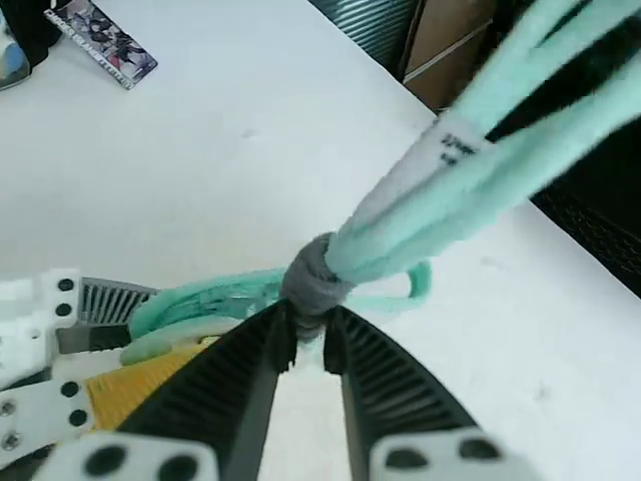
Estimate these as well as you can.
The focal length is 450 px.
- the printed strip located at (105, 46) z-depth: 45.5 cm
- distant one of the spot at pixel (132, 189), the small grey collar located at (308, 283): the spot at pixel (132, 189)
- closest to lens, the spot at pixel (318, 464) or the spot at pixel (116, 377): the spot at pixel (116, 377)
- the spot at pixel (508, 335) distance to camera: 41.7 cm
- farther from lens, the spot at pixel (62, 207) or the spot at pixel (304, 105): the spot at pixel (304, 105)
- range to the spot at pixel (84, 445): 7.4 cm
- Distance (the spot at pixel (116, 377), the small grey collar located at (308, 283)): 8.9 cm
